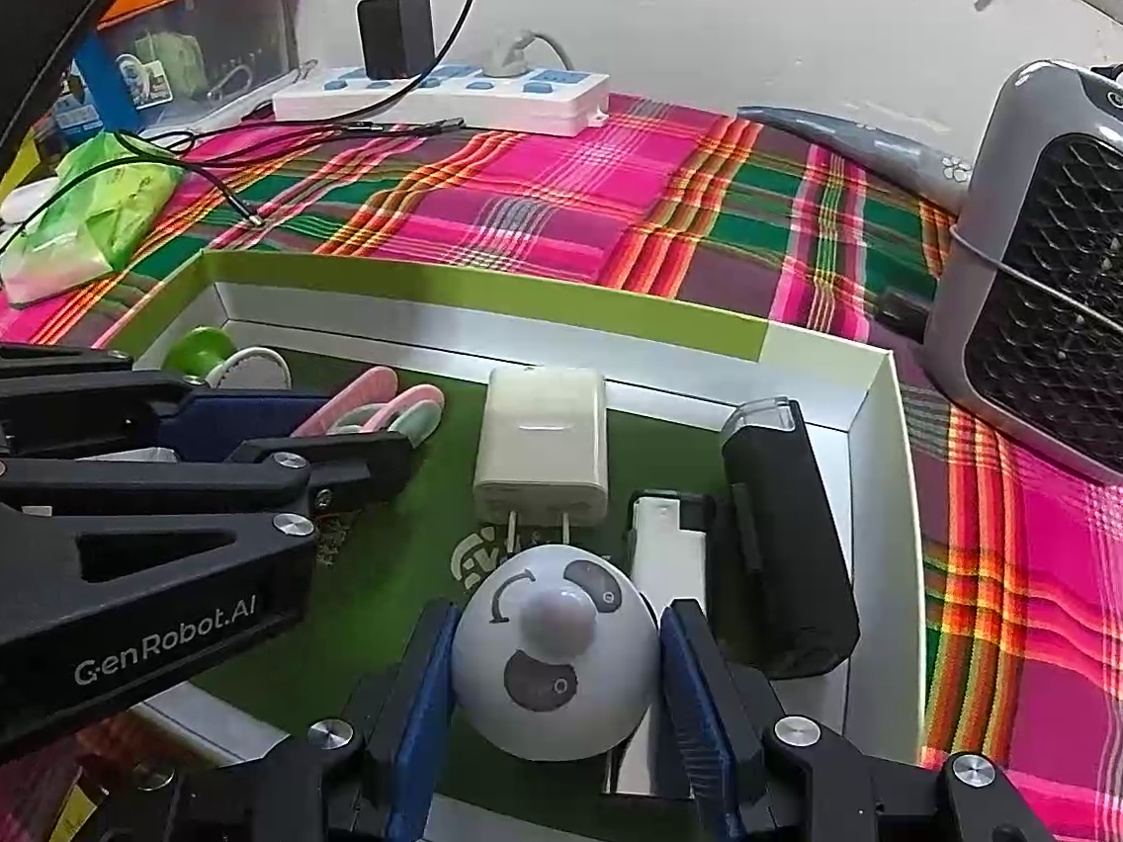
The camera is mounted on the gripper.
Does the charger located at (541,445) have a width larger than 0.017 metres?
yes
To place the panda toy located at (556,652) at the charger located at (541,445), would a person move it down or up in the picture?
up
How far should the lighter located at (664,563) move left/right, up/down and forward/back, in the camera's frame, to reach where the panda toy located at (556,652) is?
left: 0.025 metres, down: 0.010 metres, back: 0.037 metres
